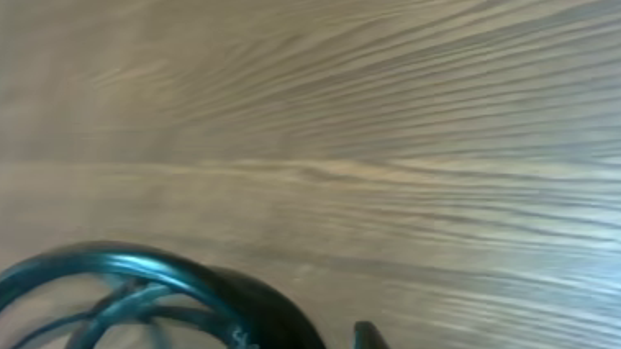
<question>What's the distance from my viewpoint to the point at [159, 79]?
1. 948 mm
2. 1517 mm
3. 593 mm
4. 2426 mm</question>
<answer>3.</answer>
<question>What's the distance from my viewpoint to the point at [457, 308]?
1. 329 mm
2. 642 mm</question>
<answer>1.</answer>
<question>What's the distance from my viewpoint to the point at [543, 9]?
1. 75 mm
2. 343 mm
3. 125 mm
4. 207 mm</question>
<answer>2.</answer>
<question>What's the distance from my viewpoint to the point at [430, 195]?
1. 569 mm
2. 359 mm</question>
<answer>2.</answer>
<question>What's the distance from my viewpoint to the point at [521, 56]?
1. 344 mm
2. 554 mm</question>
<answer>1.</answer>
